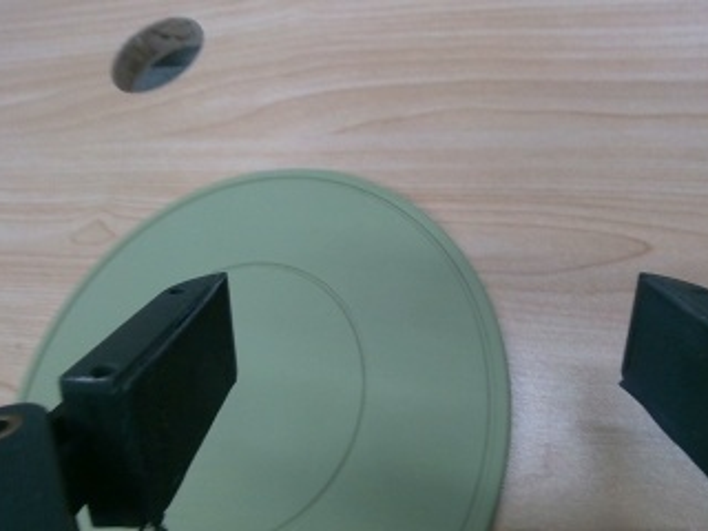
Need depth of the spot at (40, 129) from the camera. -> 23.9 cm
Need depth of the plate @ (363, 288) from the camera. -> 14.9 cm
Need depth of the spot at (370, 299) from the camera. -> 14.7 cm
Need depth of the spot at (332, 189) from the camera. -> 17.0 cm
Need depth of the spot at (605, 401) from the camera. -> 12.1 cm
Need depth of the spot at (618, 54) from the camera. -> 16.5 cm
